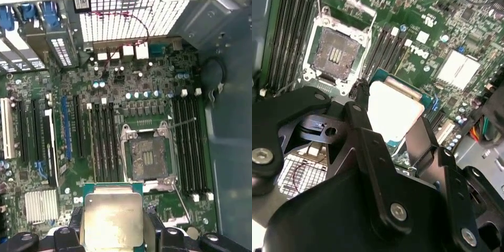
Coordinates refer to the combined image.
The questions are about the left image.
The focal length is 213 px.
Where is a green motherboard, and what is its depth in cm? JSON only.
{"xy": [90, 86], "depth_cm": 31.0}
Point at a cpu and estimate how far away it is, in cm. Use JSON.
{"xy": [111, 216], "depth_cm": 15.1}
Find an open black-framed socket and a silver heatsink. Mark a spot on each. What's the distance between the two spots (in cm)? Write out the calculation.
Open black-framed socket: pixel (148, 159), depth ≈ 30.4 cm
Silver heatsink: pixel (40, 204), depth ≈ 29.5 cm
Offset in the image plane ≈ 16.4 cm
Depth offset = 30.4 − 29.5 = 0.9 cm
Straight-line distance = √(offset in the image plane² + depth offset²) = √(16.4² + 0.9²) = 16.4 cm
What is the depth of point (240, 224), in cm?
25.3
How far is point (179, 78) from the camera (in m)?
0.31
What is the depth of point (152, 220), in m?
0.12
